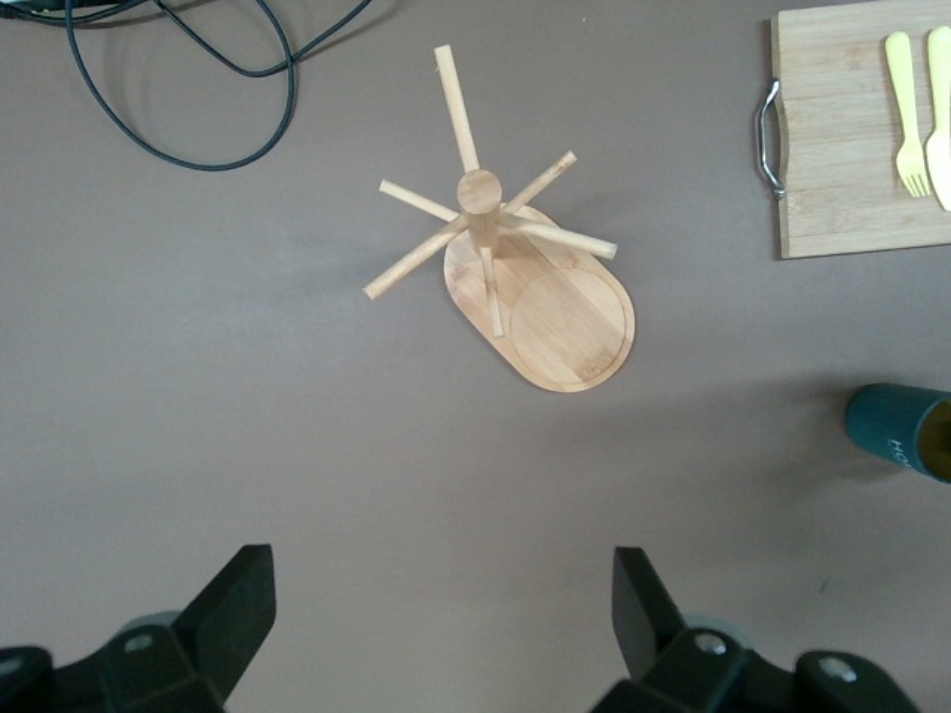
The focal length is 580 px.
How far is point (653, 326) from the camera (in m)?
0.602
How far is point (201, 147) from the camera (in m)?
0.591
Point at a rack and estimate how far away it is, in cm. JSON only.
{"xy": [557, 303], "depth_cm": 59.1}
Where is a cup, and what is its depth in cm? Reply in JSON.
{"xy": [893, 428], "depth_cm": 53.1}
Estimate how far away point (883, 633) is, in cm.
62.9
